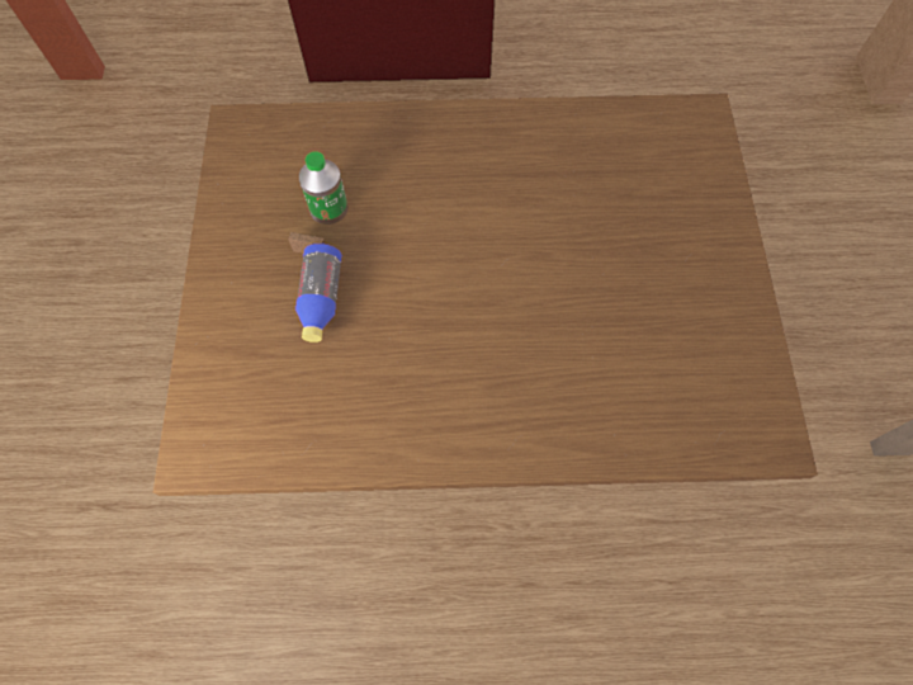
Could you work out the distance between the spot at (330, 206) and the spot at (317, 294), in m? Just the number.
0.172
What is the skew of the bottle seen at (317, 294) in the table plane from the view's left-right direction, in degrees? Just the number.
88
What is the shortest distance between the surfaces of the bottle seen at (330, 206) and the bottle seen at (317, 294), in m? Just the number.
0.077
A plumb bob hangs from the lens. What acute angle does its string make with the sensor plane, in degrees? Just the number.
66
